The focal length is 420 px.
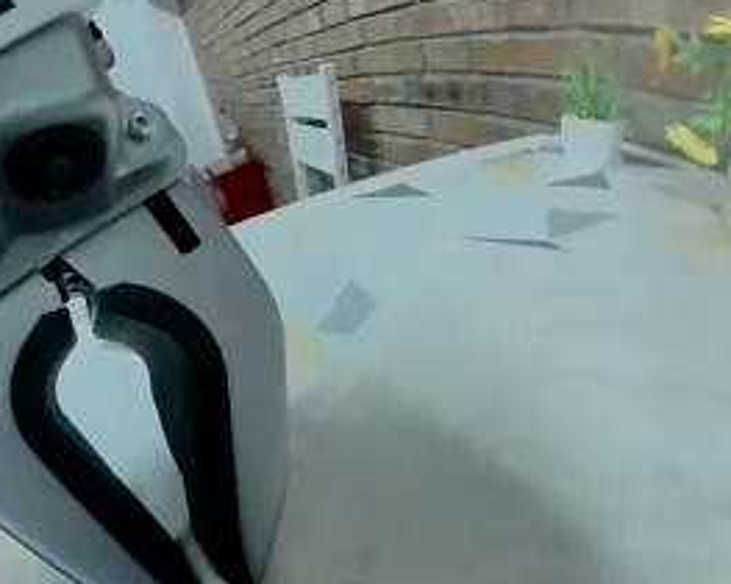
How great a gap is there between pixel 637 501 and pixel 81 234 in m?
0.188

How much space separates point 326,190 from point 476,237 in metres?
0.885

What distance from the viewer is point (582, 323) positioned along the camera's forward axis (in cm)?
20.6

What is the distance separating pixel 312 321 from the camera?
23.7cm

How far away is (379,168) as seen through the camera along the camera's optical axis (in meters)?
1.003

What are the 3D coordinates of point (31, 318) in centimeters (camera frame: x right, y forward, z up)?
(-8.6, 9.0, -0.2)

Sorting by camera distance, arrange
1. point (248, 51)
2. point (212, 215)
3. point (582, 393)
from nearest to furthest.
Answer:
point (212, 215), point (582, 393), point (248, 51)

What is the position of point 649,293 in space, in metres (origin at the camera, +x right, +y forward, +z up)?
(0.158, 0.225, 0.007)

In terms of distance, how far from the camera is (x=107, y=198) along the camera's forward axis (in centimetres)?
10.2

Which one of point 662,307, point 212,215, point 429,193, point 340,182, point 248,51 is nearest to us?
point 212,215

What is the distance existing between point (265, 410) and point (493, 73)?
653mm

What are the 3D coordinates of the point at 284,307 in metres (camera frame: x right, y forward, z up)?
(-0.048, 0.255, -0.008)

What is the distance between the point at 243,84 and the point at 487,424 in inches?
71.57

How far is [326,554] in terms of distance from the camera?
4.51 inches

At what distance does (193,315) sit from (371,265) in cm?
18.2

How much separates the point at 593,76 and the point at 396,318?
348 millimetres

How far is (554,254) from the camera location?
0.271 metres

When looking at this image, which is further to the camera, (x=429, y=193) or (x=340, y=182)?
(x=340, y=182)

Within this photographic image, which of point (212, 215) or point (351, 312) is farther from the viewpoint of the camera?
point (351, 312)

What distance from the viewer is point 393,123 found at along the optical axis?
89.2 centimetres

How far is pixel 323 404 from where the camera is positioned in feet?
0.580

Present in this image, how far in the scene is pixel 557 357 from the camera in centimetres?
18.6

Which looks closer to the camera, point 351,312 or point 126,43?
point 351,312
